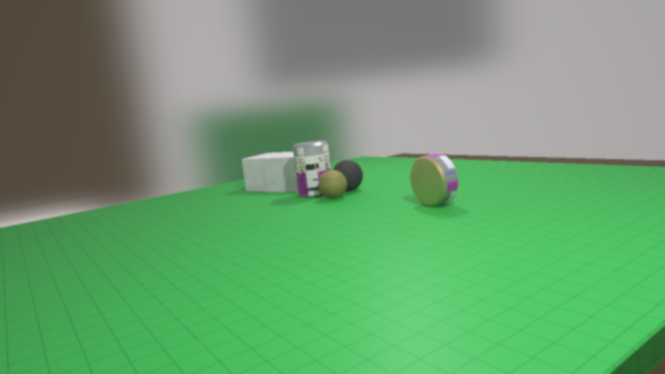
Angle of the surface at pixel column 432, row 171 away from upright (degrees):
1°
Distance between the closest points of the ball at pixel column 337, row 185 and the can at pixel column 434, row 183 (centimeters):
15 centimetres
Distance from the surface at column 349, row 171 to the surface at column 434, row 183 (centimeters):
24 centimetres
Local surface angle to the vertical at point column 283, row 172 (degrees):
0°
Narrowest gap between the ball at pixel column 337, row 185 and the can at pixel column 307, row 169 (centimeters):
1 centimetre
